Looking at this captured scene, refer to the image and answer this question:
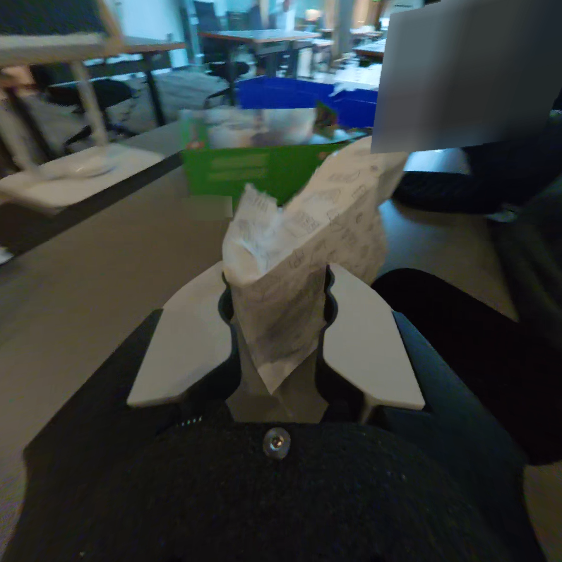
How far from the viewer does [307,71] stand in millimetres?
4388

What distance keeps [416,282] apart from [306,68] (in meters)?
5.712

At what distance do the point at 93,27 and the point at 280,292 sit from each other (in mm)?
556

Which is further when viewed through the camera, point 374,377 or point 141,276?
point 141,276

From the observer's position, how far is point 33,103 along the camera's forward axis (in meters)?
3.007

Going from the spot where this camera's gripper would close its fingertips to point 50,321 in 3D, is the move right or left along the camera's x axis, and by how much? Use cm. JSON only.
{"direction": "left", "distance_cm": 22.1}

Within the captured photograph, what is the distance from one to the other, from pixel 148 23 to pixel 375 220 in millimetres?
6711

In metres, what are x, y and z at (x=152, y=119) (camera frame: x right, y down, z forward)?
(-1.572, -1.974, 2.888)

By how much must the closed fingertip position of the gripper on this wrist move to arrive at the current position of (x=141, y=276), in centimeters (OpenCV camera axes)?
(-15.9, 0.3, 12.8)

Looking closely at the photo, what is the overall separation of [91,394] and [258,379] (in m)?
0.154

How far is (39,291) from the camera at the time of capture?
25.0 centimetres

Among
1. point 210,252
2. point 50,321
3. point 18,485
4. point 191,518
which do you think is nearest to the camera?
point 191,518

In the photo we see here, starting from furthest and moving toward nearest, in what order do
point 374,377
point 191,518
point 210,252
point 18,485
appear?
point 210,252 > point 18,485 > point 374,377 > point 191,518

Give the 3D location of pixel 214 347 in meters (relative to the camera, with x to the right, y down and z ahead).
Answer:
(-0.021, 0.021, 0.075)

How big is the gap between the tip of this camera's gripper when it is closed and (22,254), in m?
0.341

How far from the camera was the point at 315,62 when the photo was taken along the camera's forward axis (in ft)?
14.594

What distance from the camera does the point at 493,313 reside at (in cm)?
24.0

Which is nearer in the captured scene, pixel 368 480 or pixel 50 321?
pixel 368 480

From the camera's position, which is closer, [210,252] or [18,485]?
[18,485]

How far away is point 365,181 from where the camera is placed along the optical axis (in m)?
0.139

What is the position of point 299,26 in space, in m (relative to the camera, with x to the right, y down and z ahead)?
(0.361, -4.871, 4.507)

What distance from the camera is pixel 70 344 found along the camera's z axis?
0.701ft

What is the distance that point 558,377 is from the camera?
0.650ft

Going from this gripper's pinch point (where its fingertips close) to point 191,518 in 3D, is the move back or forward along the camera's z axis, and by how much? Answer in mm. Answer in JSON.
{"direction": "back", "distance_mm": 104}

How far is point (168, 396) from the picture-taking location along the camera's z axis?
6.1cm

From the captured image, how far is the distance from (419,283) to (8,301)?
432 mm

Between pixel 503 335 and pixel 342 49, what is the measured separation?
128.3cm
